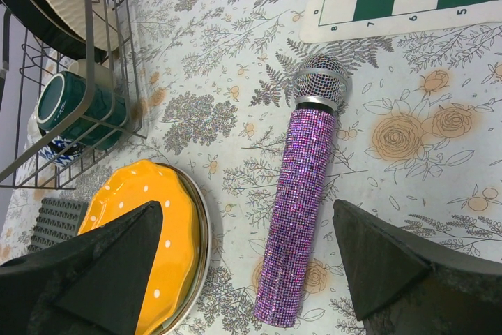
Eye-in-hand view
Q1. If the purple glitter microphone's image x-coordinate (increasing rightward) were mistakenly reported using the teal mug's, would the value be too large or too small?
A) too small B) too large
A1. A

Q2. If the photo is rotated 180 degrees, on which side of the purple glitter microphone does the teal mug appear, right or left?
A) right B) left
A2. A

